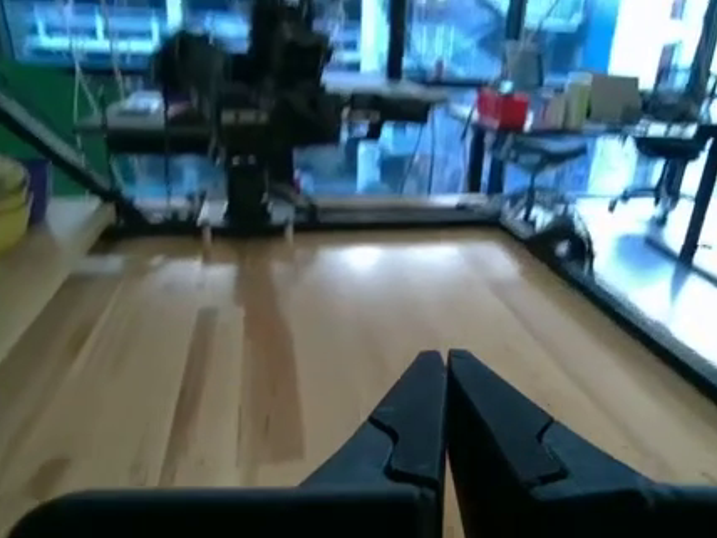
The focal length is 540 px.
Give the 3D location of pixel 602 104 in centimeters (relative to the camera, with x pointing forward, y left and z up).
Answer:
(253.8, -116.4, 78.3)

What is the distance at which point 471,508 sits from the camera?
0.260ft

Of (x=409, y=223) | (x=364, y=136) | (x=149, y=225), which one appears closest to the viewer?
(x=364, y=136)

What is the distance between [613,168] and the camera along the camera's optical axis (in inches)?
145.48

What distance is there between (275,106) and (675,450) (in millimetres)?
452

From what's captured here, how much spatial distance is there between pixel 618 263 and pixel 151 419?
10.390ft

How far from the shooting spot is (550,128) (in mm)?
2436

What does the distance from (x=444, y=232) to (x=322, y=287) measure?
262 mm

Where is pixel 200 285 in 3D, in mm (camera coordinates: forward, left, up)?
(595, 168, -18)

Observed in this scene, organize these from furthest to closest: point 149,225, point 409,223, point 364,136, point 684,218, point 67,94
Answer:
1. point 684,218
2. point 67,94
3. point 409,223
4. point 149,225
5. point 364,136

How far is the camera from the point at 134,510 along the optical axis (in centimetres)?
3.6

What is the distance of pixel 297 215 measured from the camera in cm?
78.0

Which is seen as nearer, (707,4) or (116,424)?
(116,424)

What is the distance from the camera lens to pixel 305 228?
774mm

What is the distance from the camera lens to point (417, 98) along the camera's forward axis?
3.989ft

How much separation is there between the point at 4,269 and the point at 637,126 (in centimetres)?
285.9

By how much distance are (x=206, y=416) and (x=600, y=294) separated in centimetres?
42.0

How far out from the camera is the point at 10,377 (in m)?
0.429

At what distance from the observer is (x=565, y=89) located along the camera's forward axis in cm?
241.4

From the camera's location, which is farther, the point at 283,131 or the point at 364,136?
the point at 364,136

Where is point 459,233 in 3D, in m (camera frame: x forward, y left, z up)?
(0.784, -0.148, 0.051)
